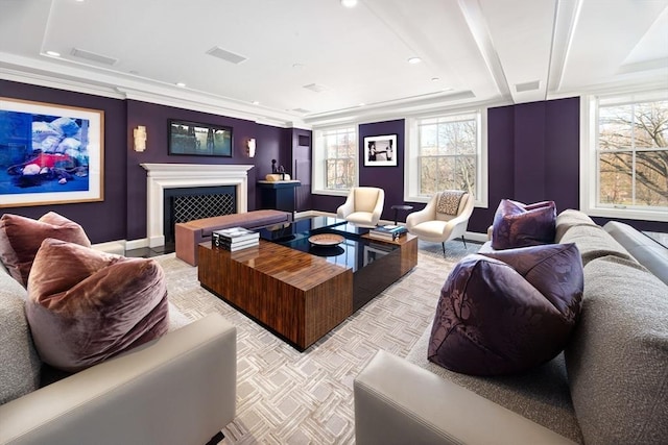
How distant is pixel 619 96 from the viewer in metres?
4.09

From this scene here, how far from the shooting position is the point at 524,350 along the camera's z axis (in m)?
0.91

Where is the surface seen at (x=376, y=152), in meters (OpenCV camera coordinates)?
(0.91, -1.50, 6.43)

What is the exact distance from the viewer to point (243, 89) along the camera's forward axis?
4707mm

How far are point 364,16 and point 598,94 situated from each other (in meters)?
3.75

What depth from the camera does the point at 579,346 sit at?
2.87 ft

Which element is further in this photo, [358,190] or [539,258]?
[358,190]

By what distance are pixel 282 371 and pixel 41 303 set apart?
1.31 m

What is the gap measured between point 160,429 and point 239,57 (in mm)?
3586

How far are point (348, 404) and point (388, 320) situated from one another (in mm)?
935

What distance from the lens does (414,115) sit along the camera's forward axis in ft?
18.9

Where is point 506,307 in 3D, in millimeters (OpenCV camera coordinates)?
(508, 252, 882)

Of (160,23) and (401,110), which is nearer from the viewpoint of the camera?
(160,23)

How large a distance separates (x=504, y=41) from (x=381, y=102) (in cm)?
307

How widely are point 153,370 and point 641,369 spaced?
4.19ft

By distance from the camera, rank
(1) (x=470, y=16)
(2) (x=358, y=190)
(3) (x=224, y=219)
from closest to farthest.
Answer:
(1) (x=470, y=16) → (3) (x=224, y=219) → (2) (x=358, y=190)

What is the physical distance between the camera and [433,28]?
102 inches

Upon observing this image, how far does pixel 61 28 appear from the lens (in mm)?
2785

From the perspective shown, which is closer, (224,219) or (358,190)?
(224,219)

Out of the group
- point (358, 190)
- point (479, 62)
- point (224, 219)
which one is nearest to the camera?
point (479, 62)

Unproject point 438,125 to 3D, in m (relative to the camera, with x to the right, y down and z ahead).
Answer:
(1.99, -1.84, 5.69)

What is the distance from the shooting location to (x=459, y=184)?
5516 mm

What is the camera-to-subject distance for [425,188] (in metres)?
5.97
